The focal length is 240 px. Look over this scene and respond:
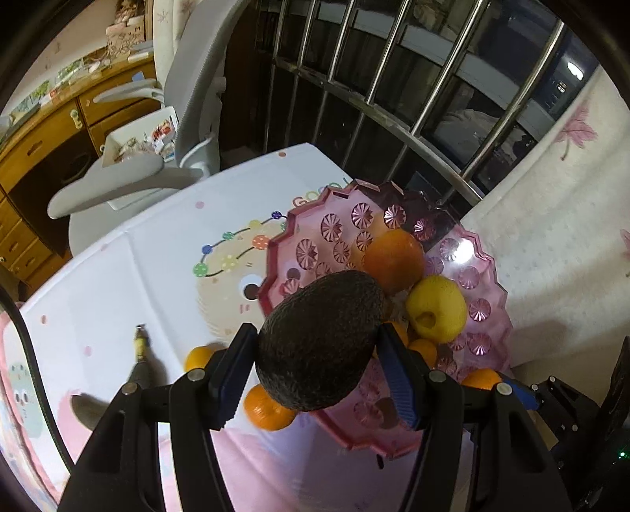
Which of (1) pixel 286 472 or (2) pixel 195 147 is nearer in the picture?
(1) pixel 286 472

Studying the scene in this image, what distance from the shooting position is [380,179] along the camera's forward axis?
48.7 centimetres

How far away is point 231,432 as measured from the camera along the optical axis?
18.0 cm

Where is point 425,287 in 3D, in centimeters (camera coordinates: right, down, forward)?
(11.0, 2.0, 22.2)

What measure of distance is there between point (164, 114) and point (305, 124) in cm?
45.9

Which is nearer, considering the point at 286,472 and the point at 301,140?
the point at 286,472

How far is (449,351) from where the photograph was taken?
237 mm

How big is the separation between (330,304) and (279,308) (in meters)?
0.024

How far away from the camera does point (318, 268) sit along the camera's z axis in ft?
0.791

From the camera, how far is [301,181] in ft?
1.100

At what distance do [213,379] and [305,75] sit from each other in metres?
0.632

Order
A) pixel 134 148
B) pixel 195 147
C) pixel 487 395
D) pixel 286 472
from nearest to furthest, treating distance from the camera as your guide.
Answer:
1. pixel 487 395
2. pixel 286 472
3. pixel 195 147
4. pixel 134 148

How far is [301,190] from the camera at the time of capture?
12.89 inches

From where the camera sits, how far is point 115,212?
45.0 cm

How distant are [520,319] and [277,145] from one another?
2.611ft

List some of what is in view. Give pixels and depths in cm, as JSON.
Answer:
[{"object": "pink bowl", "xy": [486, 276], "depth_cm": 24.7}, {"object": "dark avocado", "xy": [320, 341], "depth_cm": 9.5}, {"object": "desk", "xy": [130, 276], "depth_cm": 22.5}]

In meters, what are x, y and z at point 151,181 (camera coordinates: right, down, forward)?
(-0.268, -0.142, 0.317)

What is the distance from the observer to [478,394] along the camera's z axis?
0.209ft
